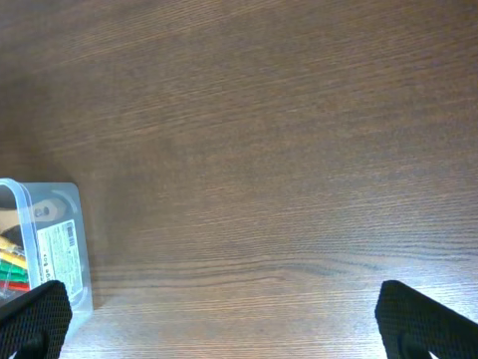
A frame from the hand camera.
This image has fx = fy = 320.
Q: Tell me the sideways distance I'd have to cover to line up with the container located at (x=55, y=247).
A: 0.164 m left or so.
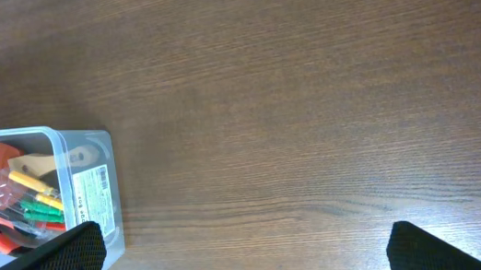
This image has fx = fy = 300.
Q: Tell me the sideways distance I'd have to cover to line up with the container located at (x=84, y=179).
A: 0.167 m left or so.
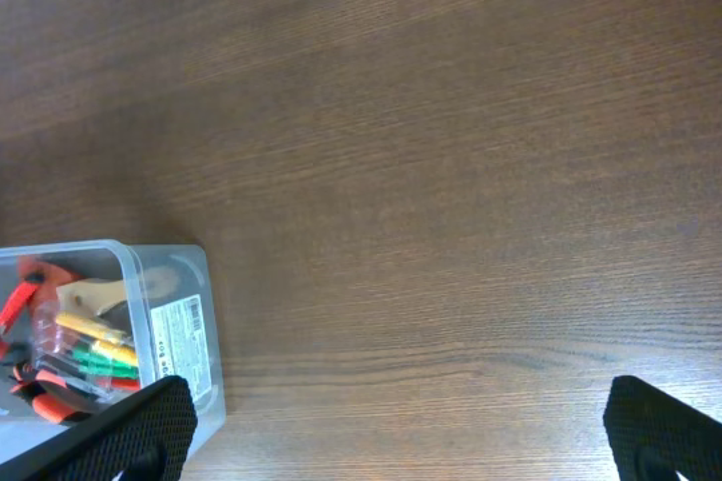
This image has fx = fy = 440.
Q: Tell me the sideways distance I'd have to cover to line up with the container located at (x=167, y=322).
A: 0.165 m left or so.
